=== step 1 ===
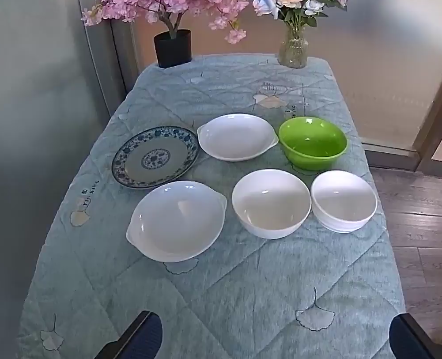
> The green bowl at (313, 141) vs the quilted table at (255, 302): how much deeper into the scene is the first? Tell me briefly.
18.3 centimeters, approximately.
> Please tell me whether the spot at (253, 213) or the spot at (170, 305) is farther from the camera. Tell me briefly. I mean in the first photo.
The spot at (253, 213), by depth.
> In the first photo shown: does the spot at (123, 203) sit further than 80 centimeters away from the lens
no
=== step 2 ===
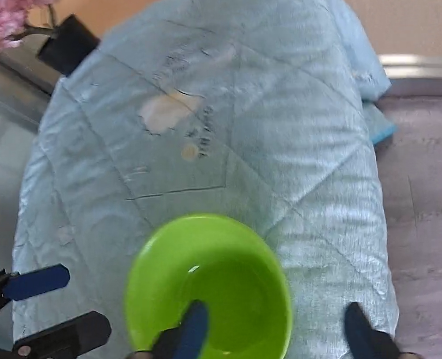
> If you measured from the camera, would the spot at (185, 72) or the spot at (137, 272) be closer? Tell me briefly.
Looks like the spot at (137, 272).
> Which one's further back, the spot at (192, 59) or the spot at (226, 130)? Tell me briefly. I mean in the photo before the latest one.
the spot at (192, 59)
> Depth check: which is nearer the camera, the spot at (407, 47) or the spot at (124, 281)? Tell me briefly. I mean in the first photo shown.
The spot at (124, 281), I think.
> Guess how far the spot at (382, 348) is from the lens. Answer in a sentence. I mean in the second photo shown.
The camera is 6.5 centimeters from the spot at (382, 348).
